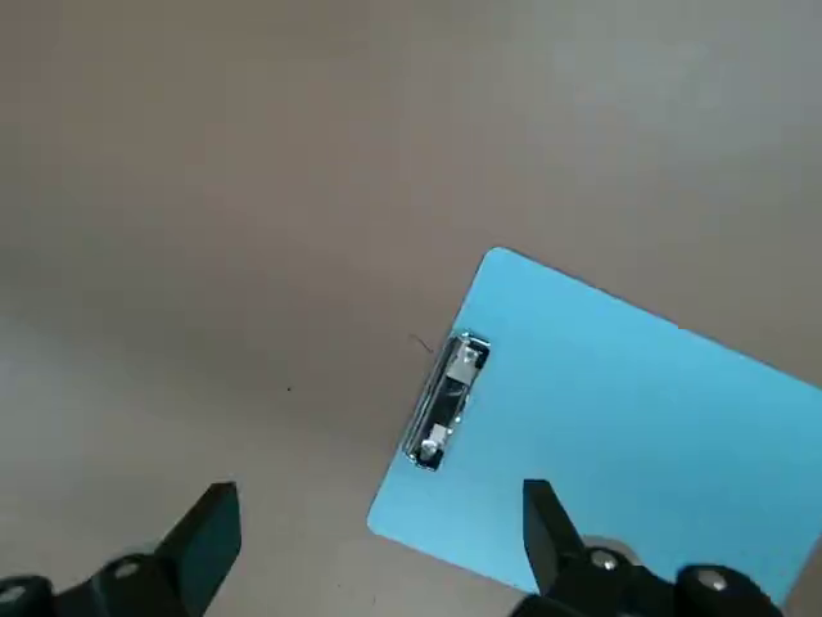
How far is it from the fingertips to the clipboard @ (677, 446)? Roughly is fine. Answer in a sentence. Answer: From the fingertips, the distance to the clipboard comes to 28 centimetres.
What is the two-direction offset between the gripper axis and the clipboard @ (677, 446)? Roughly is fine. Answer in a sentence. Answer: The sideways and vertical offset from the gripper's axis to the clipboard @ (677, 446) is 19 centimetres to the right and 6 centimetres down.
